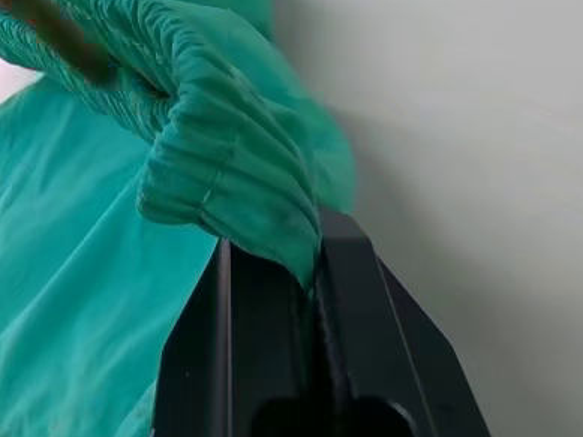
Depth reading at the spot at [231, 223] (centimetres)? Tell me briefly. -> The spot at [231, 223] lies at roughly 6.8 cm from the camera.
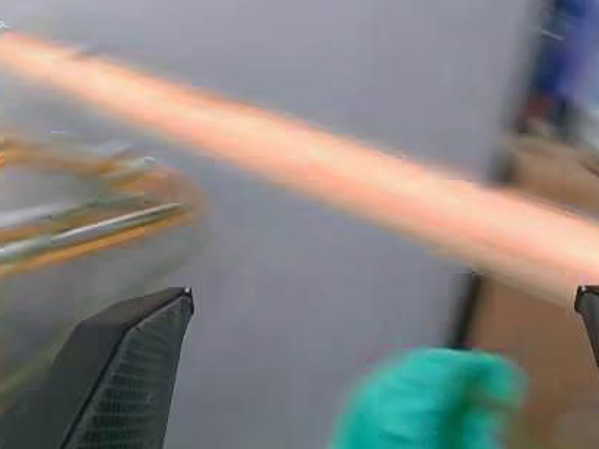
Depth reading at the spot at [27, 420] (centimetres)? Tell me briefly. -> The spot at [27, 420] lies at roughly 6.4 cm from the camera.
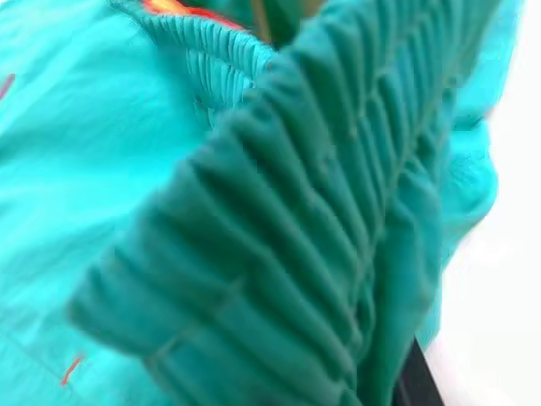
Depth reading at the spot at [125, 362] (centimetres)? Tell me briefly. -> The spot at [125, 362] lies at roughly 10.0 cm from the camera.
